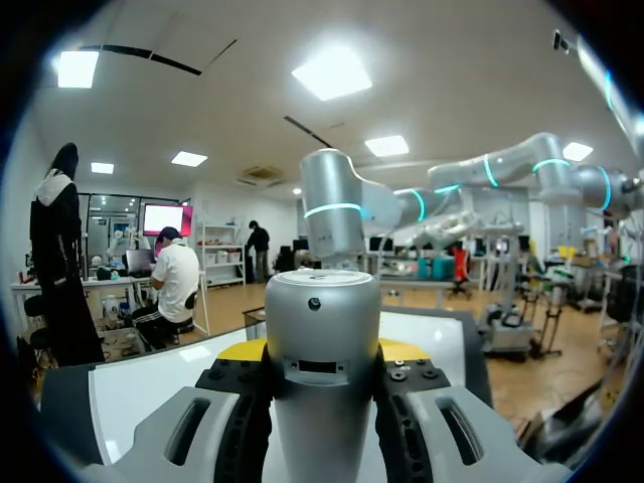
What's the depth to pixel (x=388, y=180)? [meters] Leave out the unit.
4.67
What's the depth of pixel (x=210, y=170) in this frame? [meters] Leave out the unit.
3.81
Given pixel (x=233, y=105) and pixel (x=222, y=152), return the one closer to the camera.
pixel (x=233, y=105)
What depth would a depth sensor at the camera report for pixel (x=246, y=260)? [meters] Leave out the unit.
5.18
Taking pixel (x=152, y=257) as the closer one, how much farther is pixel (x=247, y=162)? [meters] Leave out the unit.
2.03
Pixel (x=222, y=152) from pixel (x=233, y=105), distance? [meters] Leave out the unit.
1.37
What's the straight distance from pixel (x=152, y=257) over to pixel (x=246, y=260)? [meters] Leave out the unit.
3.57
